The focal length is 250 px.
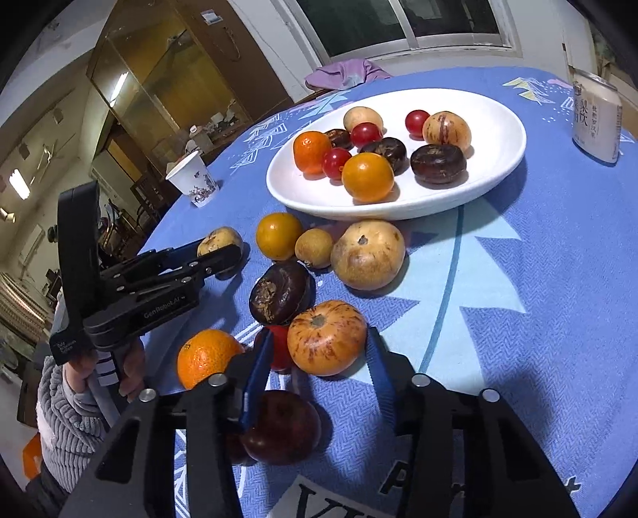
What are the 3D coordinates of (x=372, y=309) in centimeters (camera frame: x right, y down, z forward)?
(3.0, 2.2, 14.0)

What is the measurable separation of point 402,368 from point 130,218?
190.07 inches

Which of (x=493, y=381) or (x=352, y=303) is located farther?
(x=352, y=303)

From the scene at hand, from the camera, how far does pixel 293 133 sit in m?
0.405

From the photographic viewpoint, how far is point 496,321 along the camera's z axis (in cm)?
10.1

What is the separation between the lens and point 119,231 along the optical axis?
254.0 centimetres

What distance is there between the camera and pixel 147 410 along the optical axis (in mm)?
56

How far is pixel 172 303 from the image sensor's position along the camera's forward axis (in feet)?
0.436

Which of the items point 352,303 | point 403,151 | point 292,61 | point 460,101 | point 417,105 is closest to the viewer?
point 352,303

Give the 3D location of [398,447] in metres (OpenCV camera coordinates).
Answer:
(0.036, 0.081, 0.088)

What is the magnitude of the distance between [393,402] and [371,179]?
137 millimetres

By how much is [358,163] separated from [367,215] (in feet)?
0.150

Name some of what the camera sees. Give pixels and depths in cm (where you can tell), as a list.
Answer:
- dark red fruit (281, 428): 8.9 cm
- white oval dish (495, 159): 14.8 cm
- red tomato (279, 346): 12.9 cm
- dark brown fruit (280, 293): 15.0 cm
- orange streaked fruit (326, 337): 10.9 cm
- drink can (596, 116)

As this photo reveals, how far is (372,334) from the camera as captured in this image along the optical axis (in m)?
0.113

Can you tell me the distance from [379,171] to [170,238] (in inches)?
14.18

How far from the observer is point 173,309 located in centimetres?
13.4

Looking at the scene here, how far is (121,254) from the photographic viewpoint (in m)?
2.620

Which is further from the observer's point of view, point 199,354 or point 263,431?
point 199,354
